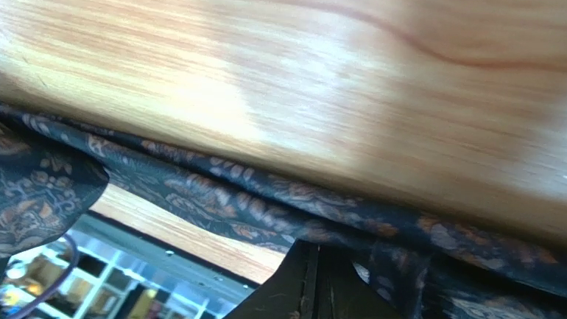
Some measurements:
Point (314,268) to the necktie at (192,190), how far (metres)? about 0.048 m
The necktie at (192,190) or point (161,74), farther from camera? the necktie at (192,190)
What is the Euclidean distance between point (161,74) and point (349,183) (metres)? about 0.047 m
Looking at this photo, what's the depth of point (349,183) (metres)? about 0.106 m
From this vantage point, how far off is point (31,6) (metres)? about 0.107 m
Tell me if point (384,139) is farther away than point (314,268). nope
